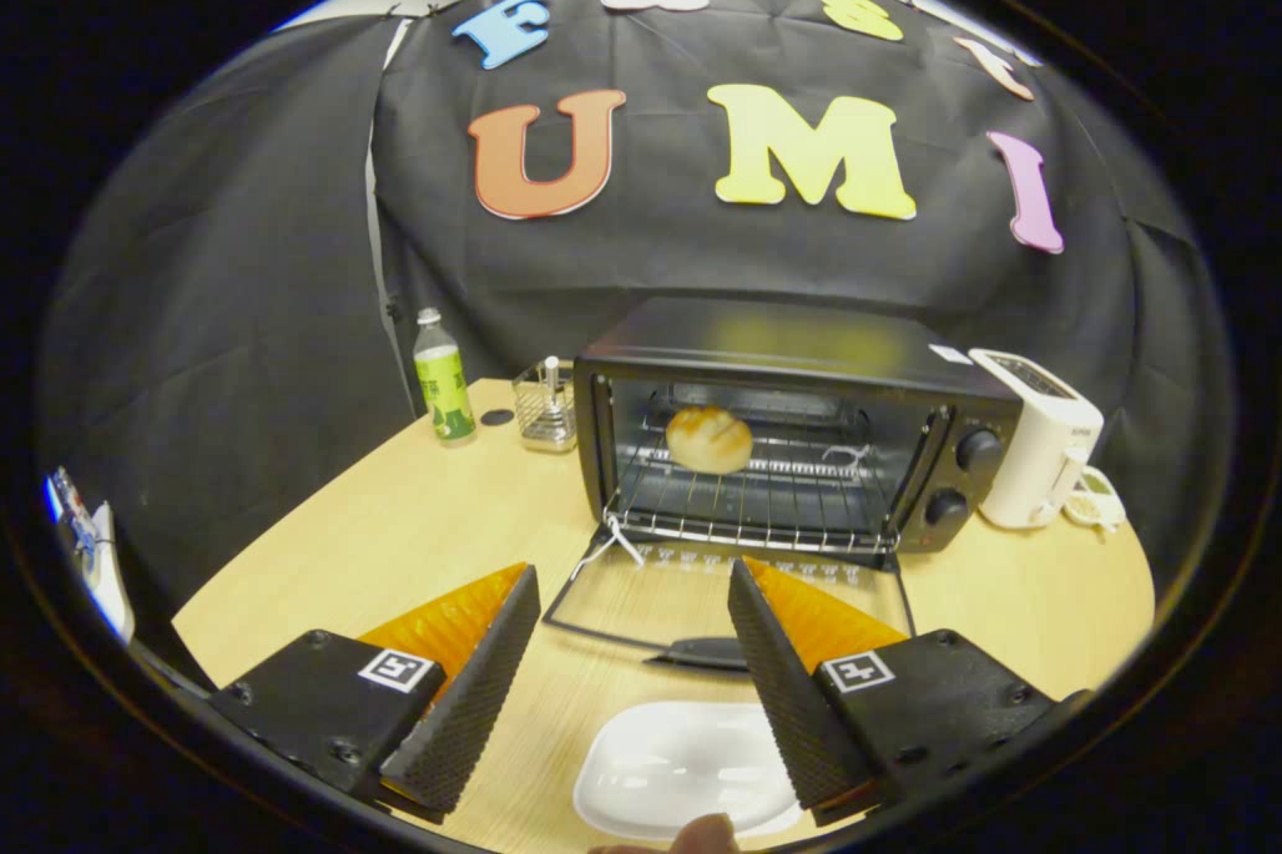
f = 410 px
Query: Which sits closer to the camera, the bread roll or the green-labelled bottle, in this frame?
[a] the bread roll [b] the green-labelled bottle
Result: [a] the bread roll
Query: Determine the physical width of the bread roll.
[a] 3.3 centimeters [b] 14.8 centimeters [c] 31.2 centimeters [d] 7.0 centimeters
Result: [d] 7.0 centimeters
